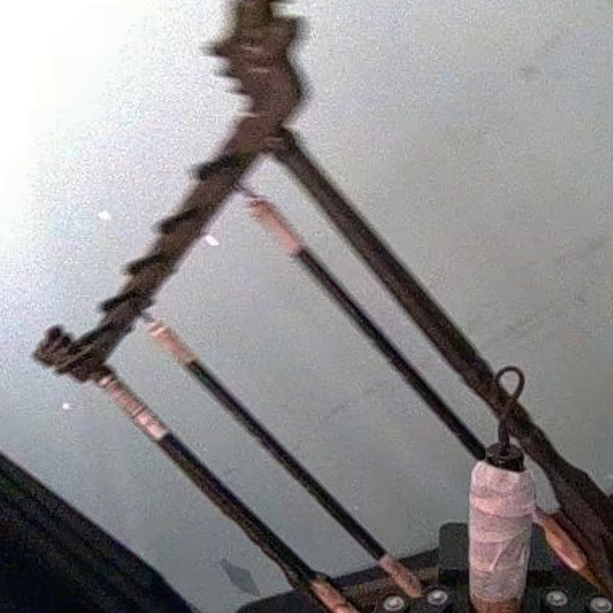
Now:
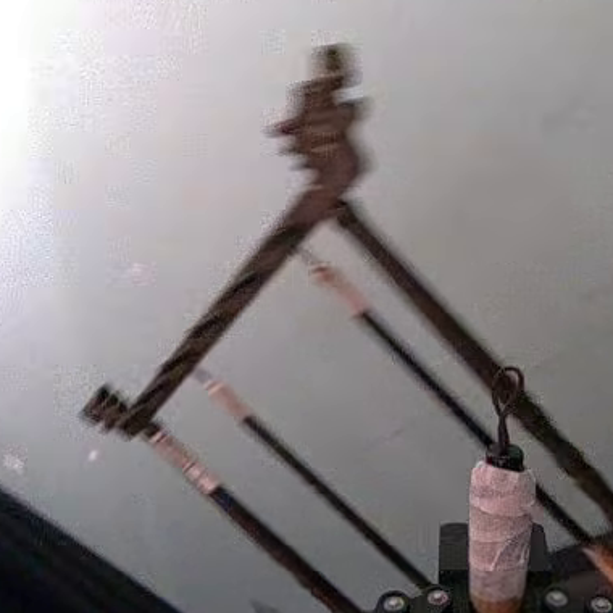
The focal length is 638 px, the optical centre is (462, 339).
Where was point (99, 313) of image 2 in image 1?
[68, 259]
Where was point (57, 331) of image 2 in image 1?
[26, 276]
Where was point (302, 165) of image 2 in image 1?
[238, 89]
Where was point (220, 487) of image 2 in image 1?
[168, 436]
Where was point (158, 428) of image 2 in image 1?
[108, 372]
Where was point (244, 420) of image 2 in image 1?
[189, 364]
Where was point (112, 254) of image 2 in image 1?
[80, 197]
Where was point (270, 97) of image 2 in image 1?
hidden
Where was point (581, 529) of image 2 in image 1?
hidden
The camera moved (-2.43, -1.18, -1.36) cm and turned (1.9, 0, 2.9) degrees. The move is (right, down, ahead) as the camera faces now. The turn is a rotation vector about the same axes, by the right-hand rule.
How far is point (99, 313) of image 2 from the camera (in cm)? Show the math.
Match in image 1: (68, 259)
Lens distortion: small
Without the rotation = (68, 259) rotated by (-1.9, 0, -2.9) degrees = (66, 300)
Disparity in x = 66 - 99 = -33 px
Pixels from centre = 66 - 462 = -396 px
Depth = (focal length * move right - pixels from centre * move ahead) / disparity = (638 * (-2.43) - (-396) * (-1.36)) / (-33) = (-1550.34 - 538.56) / (-33) = -2088.9 / (-33) = 63.3 cm
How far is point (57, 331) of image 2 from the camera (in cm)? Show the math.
Match in image 1: (26, 276)
Lens distortion: small
Without the rotation = (26, 276) rotated by (-1.9, 0, -2.9) degrees = (25, 319)
Disparity in x = 25 - 57 = -32 px
Pixels from centre = 25 - 462 = -437 px
Depth = (focal length * move right - pixels from centre * move ahead) / disparity = (638 * (-2.43) - (-437) * (-1.36)) / (-32) = (-1550.34 - 594.32) / (-32) = -2144.66 / (-32) = 67.0 cm
